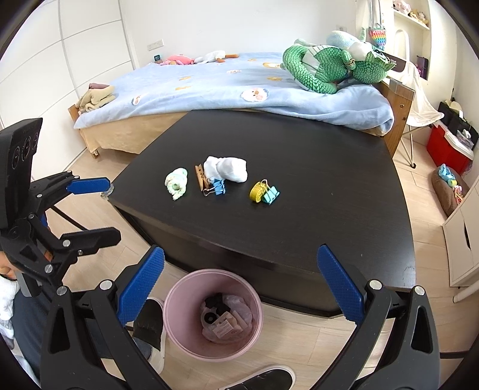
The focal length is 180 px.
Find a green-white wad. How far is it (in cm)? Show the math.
Location: (176, 183)
Endpoints: (172, 171), (184, 193)
Size in the image = sqrt((184 - 172)**2 + (193 - 171)**2) = 25 px
True size ~ 4.1 cm
Depth = focal length * true size / size in the image = 180 * 4.1 / 25 = 29.5 cm
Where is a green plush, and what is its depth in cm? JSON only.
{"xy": [326, 67], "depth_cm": 42.0}
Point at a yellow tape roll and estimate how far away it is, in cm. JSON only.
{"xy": [257, 190], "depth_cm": 25.9}
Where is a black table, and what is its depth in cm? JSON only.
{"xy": [314, 156], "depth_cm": 33.0}
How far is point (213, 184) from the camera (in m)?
0.29
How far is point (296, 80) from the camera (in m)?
0.46
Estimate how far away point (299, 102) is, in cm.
42.9
